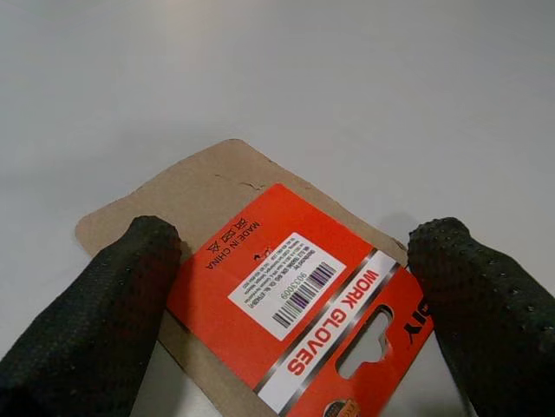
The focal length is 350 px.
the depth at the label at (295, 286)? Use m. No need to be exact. Roughly 0.10 m from the viewpoint.
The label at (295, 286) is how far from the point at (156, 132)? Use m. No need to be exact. Best guess: 0.09 m.
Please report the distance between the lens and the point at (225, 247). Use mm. The point at (225, 247) sits about 111 mm away.
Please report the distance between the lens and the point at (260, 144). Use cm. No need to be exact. The depth is 15 cm.
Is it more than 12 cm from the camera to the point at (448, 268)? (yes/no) no
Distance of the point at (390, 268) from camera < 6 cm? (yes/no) no
